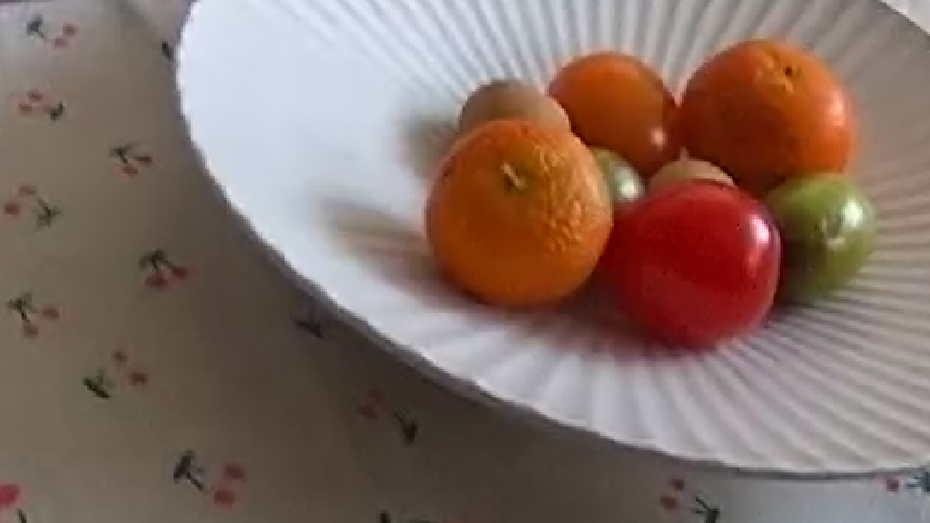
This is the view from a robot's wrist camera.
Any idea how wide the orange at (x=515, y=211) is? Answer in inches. Approximately 1.4 inches.
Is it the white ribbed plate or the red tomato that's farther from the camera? The white ribbed plate.
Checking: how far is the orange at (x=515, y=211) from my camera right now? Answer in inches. Approximately 9.2 inches.
